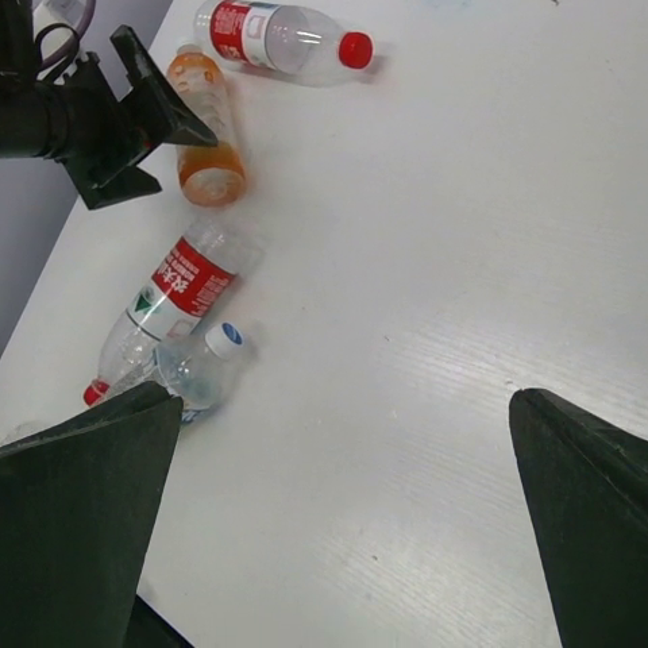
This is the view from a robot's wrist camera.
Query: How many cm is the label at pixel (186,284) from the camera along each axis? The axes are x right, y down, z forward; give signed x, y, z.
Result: (-15.2, -3.4, 53.6)
